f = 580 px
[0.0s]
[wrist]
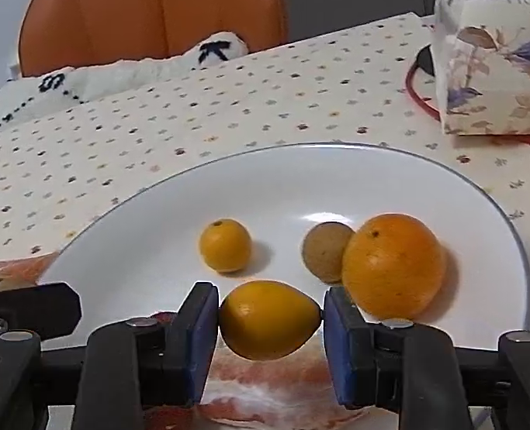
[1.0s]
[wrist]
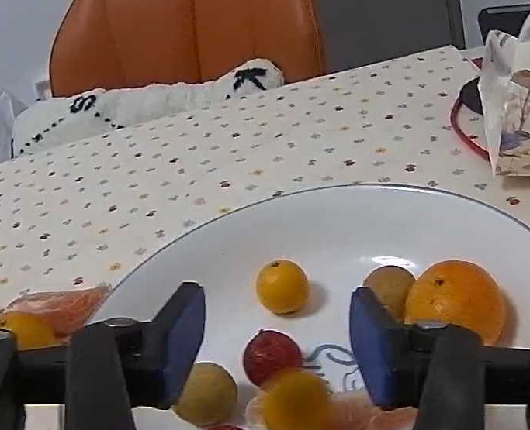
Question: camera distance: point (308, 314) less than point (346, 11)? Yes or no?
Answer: yes

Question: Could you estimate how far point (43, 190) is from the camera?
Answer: 0.486 metres

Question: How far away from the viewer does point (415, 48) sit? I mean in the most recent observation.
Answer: 1.785 metres

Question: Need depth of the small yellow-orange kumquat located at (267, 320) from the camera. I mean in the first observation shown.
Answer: 0.137 metres

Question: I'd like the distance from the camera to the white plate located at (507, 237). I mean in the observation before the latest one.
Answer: 0.205 metres

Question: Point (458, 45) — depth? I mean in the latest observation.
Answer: 1.785 metres

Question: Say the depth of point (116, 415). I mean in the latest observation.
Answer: 0.069 metres

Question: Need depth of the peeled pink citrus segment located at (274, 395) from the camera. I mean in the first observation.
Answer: 0.191 metres

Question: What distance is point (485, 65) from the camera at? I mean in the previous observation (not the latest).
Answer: 0.287 metres

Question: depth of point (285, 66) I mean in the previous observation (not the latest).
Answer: 0.501 metres

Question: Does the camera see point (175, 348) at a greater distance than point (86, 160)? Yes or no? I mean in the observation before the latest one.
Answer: no

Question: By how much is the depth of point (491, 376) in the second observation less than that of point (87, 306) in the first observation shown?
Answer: 0.170 metres

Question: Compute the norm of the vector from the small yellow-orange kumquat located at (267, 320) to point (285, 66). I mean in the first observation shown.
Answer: 0.396 metres

